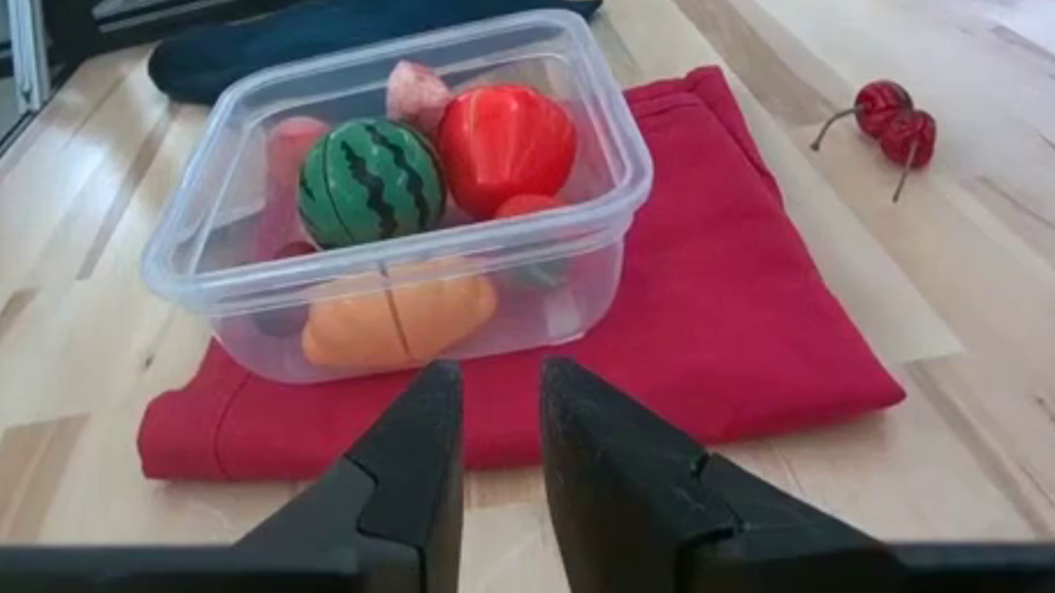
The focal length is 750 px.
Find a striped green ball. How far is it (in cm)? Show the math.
Pixel: (372, 191)
Endpoints: (301, 191), (438, 168)
Span in the image = √((438 - 301)² + (191 - 168)²) = 139 px
Actual span ≈ 5.6 cm
Distance from the camera = focal length × actual span / span in the image = 750 × 5.6 / 139 = 30.2 cm
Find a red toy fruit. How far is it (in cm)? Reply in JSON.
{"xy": [506, 135], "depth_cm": 30.6}
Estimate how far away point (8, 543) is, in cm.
26.2
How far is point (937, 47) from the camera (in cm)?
37.9
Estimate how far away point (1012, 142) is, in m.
0.309
